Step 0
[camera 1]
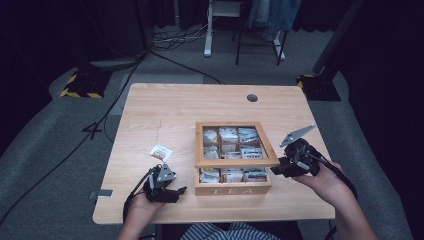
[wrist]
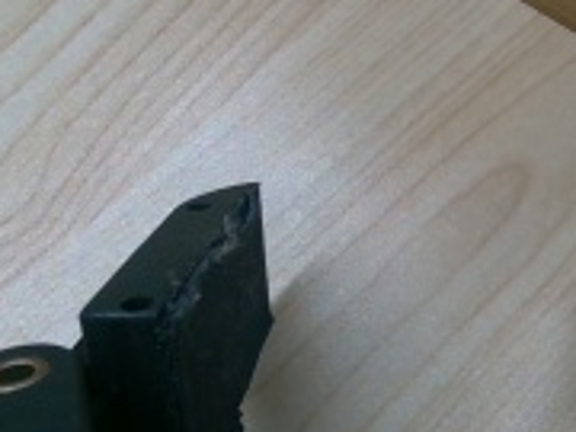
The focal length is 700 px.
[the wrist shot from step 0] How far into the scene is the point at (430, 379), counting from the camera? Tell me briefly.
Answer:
Around 3.9 inches.
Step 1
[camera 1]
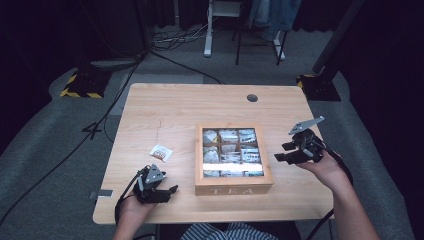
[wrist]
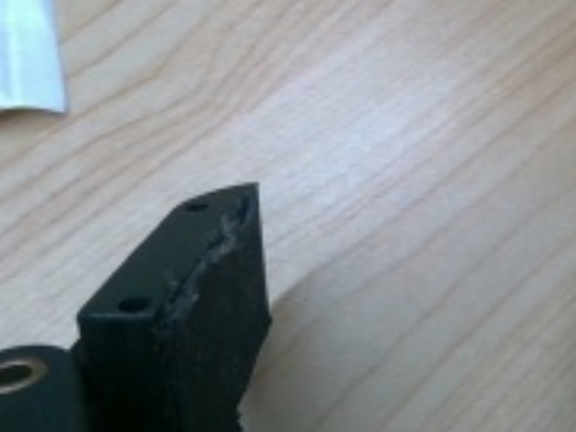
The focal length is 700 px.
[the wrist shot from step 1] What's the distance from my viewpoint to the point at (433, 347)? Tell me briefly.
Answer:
3.9 inches.
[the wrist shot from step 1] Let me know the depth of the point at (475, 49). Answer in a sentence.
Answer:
I'd say 5.0 inches.
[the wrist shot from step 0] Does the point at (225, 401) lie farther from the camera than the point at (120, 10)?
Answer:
No
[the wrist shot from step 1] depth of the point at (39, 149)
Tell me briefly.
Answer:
About 5.1 inches from the camera.
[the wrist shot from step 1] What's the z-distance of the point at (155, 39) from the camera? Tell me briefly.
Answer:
About 5.4 inches.
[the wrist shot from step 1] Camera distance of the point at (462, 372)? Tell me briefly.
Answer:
Depth: 3.8 inches.
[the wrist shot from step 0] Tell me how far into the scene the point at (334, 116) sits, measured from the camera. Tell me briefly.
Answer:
About 4.8 inches from the camera.
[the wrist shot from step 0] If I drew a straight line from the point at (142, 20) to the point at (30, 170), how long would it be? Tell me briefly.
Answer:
About 1.4 inches, straight-line.
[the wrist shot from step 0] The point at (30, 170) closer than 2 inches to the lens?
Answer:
No
